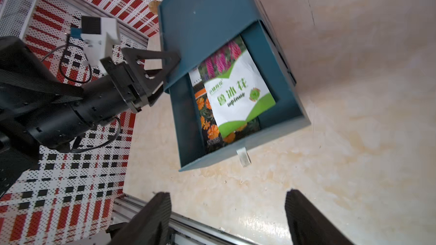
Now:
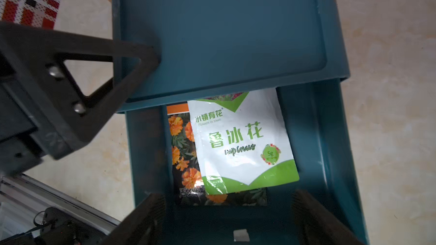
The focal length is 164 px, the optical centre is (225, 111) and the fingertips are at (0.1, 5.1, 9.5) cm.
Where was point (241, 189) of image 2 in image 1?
[242, 125]
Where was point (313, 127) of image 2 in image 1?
[278, 68]
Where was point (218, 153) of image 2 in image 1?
[224, 107]
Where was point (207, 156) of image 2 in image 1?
[219, 112]
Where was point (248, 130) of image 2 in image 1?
[238, 85]
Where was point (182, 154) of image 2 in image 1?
[205, 118]
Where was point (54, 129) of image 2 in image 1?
[138, 82]
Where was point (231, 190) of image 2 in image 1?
[236, 128]
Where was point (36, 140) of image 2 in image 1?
[133, 86]
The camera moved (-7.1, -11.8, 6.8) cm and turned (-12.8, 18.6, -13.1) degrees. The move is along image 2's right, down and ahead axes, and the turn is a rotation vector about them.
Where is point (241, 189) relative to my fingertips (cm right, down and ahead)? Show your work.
In image 1: (242, 125)
Lens distortion: small
With the camera's turn undone = (242, 125) rotated by (12.8, -18.6, 13.1) degrees = (189, 85)
Shift in y = 85 - 189 = -104 px
Pixels from centre = 85 - 111 = -26 px
Depth = (focal length × move down - pixels from centre × move ahead) / shift = (164 × (-11.8) - (-26) × 6.8) / (-104) = (-1935.2 - (-176.8)) / (-104) = -1758.4 / (-104) = 16.9 cm
Right of the camera ≈ 1.6 cm
Down from the camera ≈ 7.5 cm
Offset = (right, down, depth) - fingertips = (1.6, 7.5, 16.9) - (0.1, 5.1, 9.5) = (1.5, 2.4, 7.4) cm
Between the fingers? no
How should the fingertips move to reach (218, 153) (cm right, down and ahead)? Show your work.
In image 1: (224, 107)
Lens distortion: small
With the camera's turn undone = (224, 107) rotated by (12.8, -18.6, 13.1) degrees = (174, 62)
Shift in y = 62 - 153 = -91 px
Pixels from centre = 62 - 111 = -49 px
Depth = (focal length × move down - pixels from centre × move ahead) / shift = (164 × (-11.8) - (-49) × 6.8) / (-91) = (-1935.2 - (-333.2)) / (-91) = -1602 / (-91) = 17.6 cm
Right of the camera ≈ -0.7 cm
Down from the camera ≈ 4.3 cm
Offset = (right, down, depth) - fingertips = (-0.7, 4.3, 17.6) - (0.1, 5.1, 9.5) = (-0.8, -0.8, 8.1) cm
Between the fingers? no
